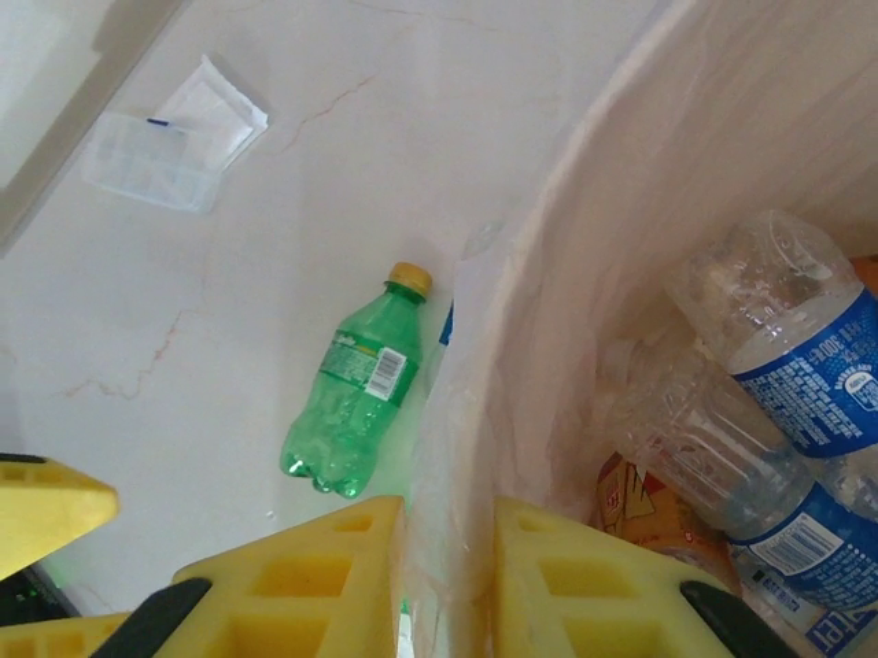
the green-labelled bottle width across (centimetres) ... 5.8
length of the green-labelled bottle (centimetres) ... 15.9
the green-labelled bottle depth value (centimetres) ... 34.1
